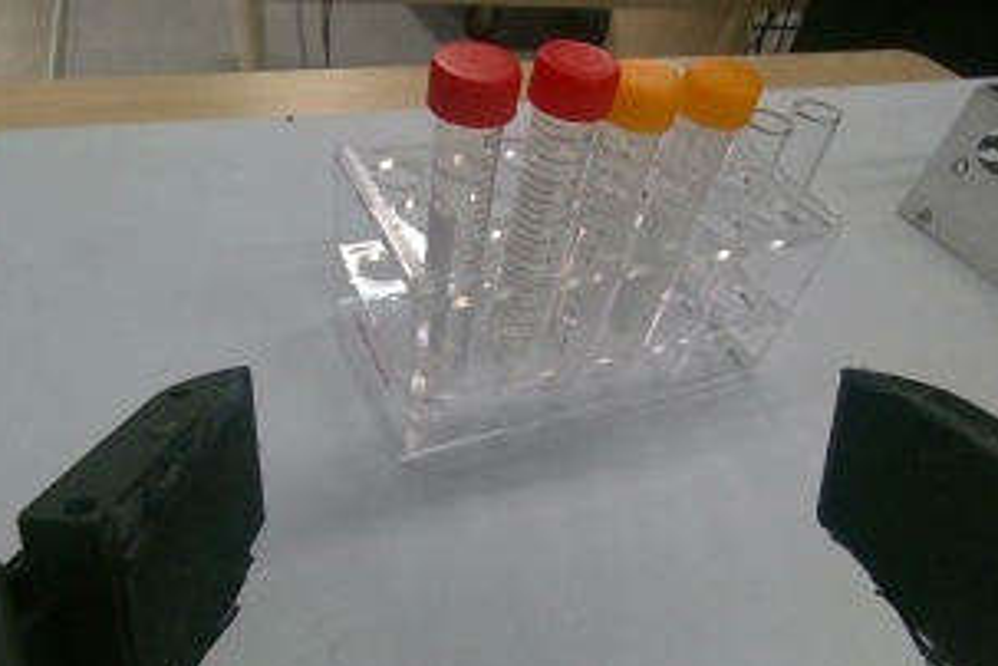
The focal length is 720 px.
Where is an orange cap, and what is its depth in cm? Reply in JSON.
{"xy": [722, 80], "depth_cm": 18.7}
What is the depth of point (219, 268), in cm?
29.5
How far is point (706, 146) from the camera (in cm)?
19.6
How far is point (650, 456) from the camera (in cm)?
25.6
